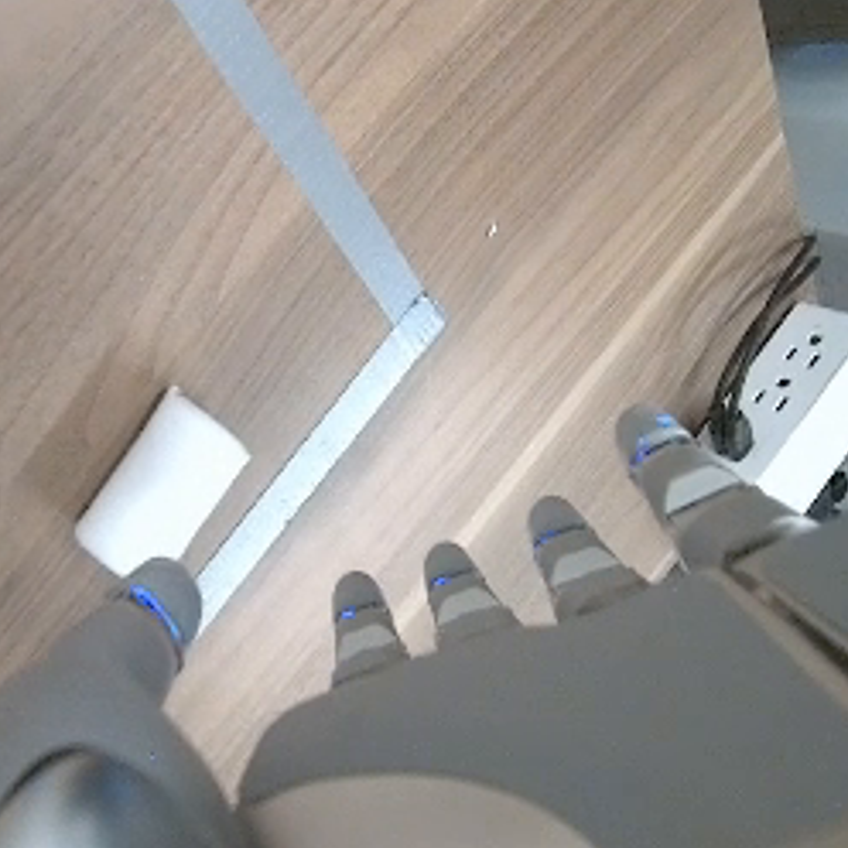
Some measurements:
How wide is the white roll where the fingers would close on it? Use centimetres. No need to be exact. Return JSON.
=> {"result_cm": 3}
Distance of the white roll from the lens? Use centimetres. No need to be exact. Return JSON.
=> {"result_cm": 24}
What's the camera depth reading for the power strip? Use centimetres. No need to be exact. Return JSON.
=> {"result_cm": 40}
